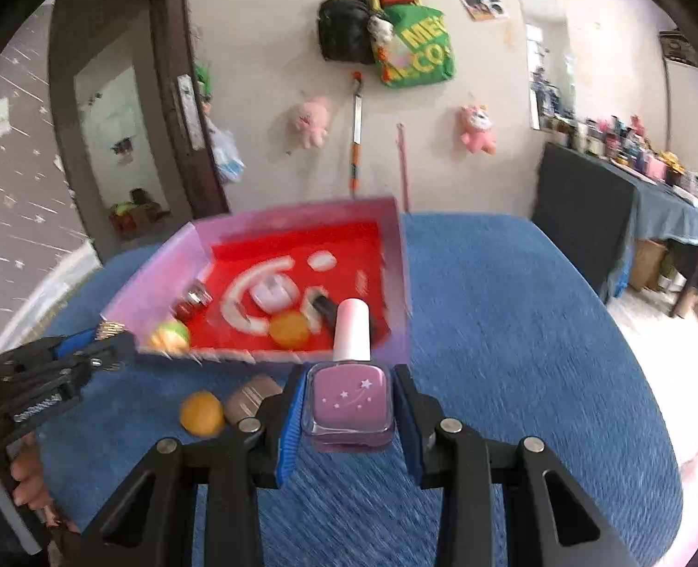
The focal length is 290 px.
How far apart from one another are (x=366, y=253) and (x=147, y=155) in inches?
172.07

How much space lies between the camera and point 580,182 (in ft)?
2.770

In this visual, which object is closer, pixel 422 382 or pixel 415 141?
pixel 422 382

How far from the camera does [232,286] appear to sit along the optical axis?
1.162 feet

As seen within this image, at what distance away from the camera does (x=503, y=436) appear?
0.155 m

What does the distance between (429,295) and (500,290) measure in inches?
3.25

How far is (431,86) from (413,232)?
104.7cm

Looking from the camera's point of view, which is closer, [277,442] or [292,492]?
[277,442]

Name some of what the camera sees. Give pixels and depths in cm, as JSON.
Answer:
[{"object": "pink bottle", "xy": [351, 396], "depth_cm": 10.2}]

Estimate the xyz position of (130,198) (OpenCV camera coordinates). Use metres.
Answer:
(-3.487, -1.426, 3.407)

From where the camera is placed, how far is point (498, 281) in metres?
0.294

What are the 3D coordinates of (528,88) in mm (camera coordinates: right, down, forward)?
(865, -969, 928)

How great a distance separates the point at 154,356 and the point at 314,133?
3.727ft

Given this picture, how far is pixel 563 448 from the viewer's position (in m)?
0.132

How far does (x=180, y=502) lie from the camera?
46 mm

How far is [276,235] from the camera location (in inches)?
15.42

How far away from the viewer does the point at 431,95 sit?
1039 mm

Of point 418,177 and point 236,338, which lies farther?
point 418,177
